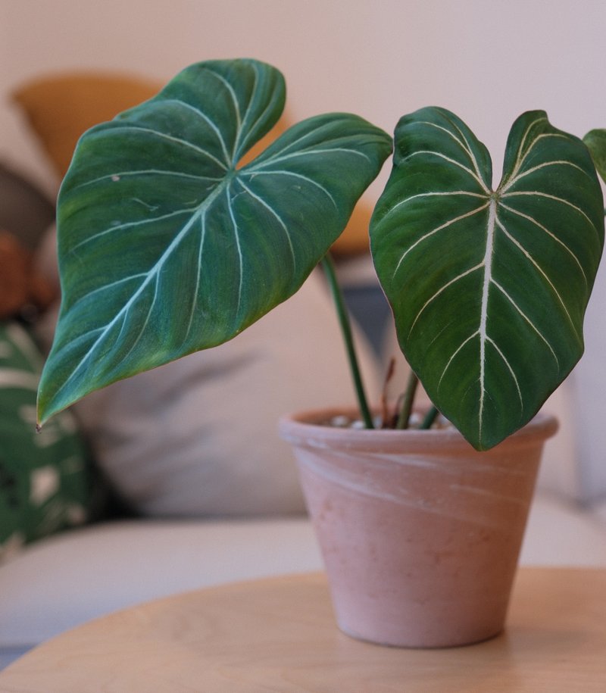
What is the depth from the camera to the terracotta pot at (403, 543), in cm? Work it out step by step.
Edge pixels: (280, 426), (558, 426)
True span across the line of sight ≈ 18.6 cm
Span in the image = 558 - 280 = 278 px
Focal length ≈ 860 px
Distance = focal length × true span / span in the image = 860 × 18.6 / 278 = 57.5 cm
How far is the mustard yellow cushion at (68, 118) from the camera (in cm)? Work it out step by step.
Edge pixels: (57, 176), (160, 82)
True span across the line of sight ≈ 23.7 cm
Span in the image = √((160 - 57)² + (176 - 82)²) = 139 px
Distance = focal length × true span / span in the image = 860 × 23.7 / 139 = 146.6 cm
